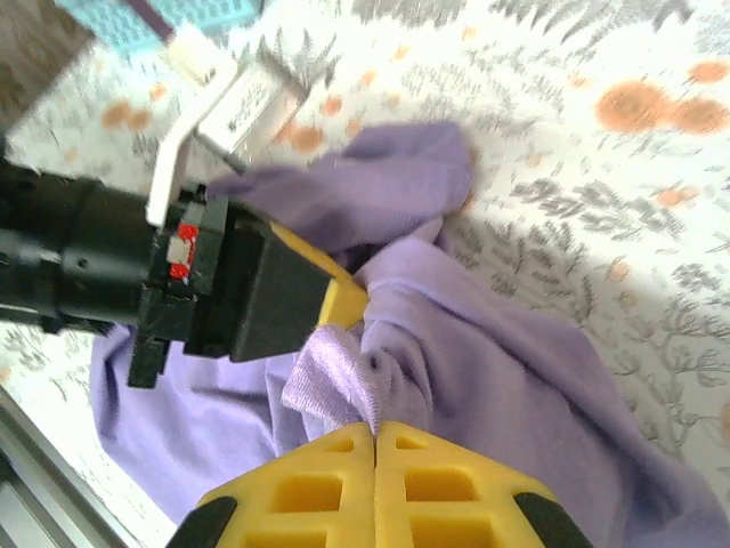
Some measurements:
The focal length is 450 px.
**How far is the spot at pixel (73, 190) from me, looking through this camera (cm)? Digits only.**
17.3

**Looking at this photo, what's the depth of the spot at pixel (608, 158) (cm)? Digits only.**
30.5

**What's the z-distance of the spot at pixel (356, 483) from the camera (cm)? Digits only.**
6.7

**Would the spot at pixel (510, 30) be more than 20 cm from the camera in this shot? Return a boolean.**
True

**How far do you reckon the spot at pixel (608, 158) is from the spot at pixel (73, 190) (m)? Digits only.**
0.314

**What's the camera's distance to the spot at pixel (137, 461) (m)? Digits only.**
0.308

